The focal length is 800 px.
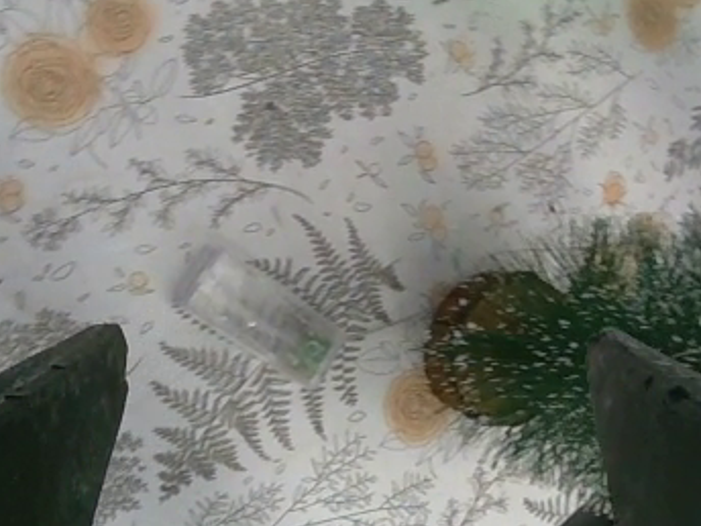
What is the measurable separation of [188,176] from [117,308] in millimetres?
68

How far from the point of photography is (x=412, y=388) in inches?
16.45

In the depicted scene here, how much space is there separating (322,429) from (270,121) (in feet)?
0.502

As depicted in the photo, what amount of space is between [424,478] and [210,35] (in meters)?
0.249

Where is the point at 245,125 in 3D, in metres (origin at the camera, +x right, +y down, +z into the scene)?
(-0.050, -0.066, 0.378)

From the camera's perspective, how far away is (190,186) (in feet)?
1.201

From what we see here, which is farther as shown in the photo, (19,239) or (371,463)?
(371,463)

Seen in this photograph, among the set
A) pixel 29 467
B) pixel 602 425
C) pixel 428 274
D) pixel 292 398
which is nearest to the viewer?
pixel 29 467

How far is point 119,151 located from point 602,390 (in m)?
0.268

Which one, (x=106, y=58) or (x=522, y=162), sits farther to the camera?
(x=522, y=162)

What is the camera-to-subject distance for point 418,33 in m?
0.421

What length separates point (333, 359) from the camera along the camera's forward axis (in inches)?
15.06

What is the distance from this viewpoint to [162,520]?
360mm

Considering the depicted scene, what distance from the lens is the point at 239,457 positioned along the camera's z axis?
1.235 ft

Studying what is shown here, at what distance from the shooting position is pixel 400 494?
0.415 metres

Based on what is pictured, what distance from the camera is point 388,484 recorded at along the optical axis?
0.412m

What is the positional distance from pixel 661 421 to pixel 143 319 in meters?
0.281

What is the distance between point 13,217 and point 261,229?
0.110 metres

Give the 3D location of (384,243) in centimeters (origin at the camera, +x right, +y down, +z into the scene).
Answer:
(1.7, -1.0, 41.1)

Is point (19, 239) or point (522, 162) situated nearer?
point (19, 239)

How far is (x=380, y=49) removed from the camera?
410 millimetres

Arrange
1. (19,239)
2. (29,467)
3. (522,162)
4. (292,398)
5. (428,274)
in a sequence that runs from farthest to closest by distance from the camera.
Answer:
(522,162)
(428,274)
(292,398)
(19,239)
(29,467)

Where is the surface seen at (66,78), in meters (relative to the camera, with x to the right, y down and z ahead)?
(-0.123, -0.080, 0.342)
